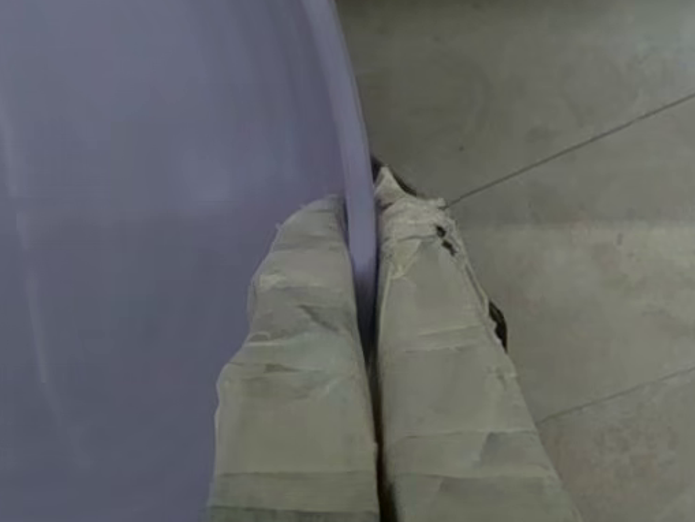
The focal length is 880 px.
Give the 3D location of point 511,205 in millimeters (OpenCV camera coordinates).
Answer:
(206, -69, 1130)

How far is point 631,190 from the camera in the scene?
3.611 feet

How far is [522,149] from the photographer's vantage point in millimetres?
1108

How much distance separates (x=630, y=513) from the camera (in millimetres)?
1240

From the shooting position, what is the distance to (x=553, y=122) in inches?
42.96

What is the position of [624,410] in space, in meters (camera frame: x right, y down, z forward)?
(0.367, 0.200, 1.192)

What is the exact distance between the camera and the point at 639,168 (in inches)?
43.02

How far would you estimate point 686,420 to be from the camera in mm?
1182

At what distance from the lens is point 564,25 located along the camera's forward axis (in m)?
1.055

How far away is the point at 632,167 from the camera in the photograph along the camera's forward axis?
109.3 cm

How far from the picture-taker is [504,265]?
1.155 meters
